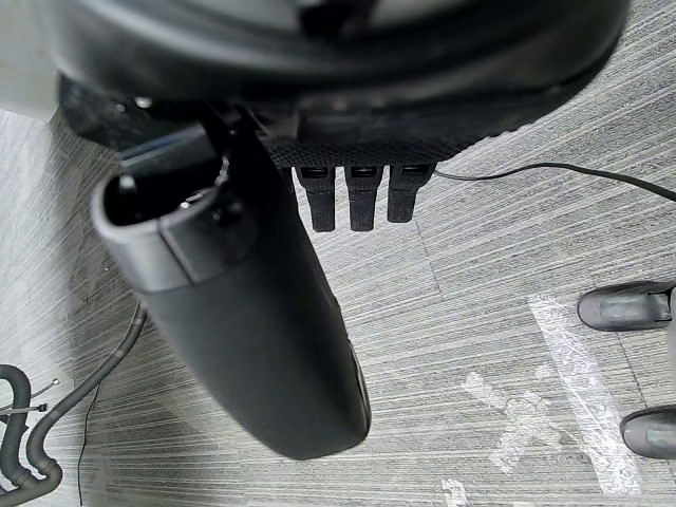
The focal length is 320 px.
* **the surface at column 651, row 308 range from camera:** 454mm
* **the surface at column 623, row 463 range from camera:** 486mm
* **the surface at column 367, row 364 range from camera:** 753mm
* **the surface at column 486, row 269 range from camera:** 607mm
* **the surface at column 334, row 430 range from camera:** 79mm
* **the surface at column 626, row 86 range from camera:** 497mm
